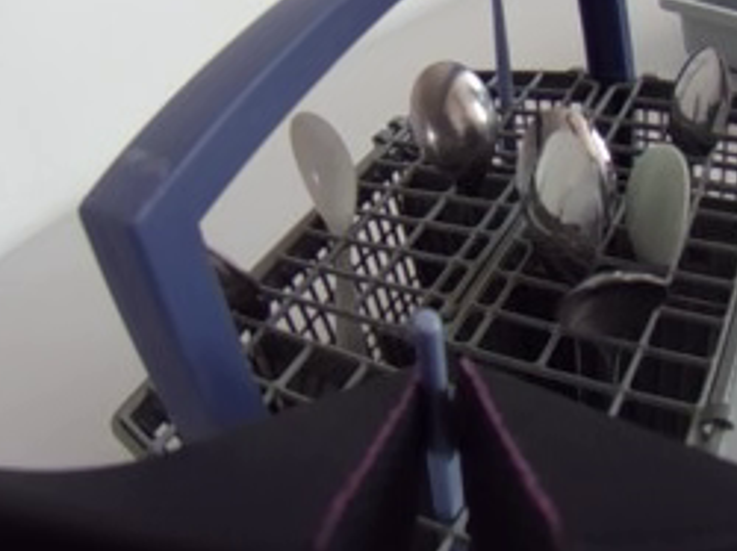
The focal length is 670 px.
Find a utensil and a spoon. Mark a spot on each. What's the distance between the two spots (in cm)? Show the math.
Utensil: at (325, 160), depth: about 21.1 cm
Spoon: at (449, 107), depth: about 21.5 cm
Difference in the image plane: about 4.3 cm
Depth difference = 21.5 - 21.1 = 0.4 cm
Distance = sqrt(difference in the image plane^2 + depth difference^2) = sqrt(4.3^2 + 0.4^2) = 4.3 cm
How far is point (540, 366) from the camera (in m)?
0.156
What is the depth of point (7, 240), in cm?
50.3
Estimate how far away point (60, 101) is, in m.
0.506
